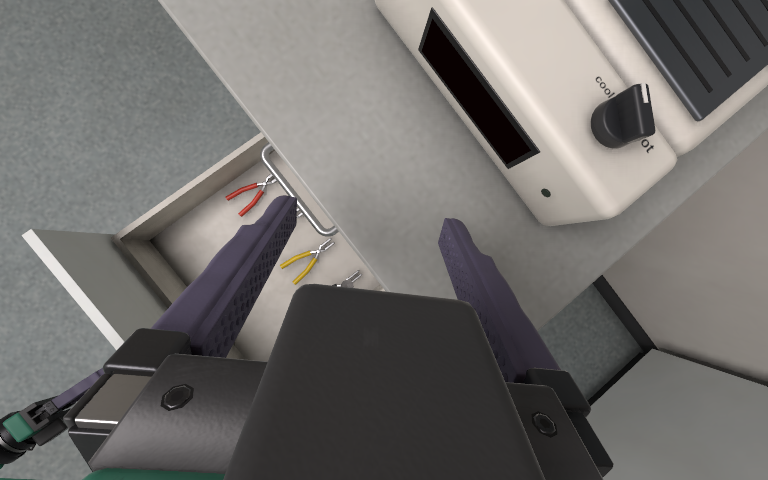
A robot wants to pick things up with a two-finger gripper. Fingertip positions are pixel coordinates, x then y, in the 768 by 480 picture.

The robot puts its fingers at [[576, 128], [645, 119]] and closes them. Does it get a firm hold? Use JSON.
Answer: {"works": true}

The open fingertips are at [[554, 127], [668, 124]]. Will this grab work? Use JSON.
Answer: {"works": true}

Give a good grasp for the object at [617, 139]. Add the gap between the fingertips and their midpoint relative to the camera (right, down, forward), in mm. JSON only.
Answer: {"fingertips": [[560, 125], [661, 119]], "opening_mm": 58, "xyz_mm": [124, -64, 163]}

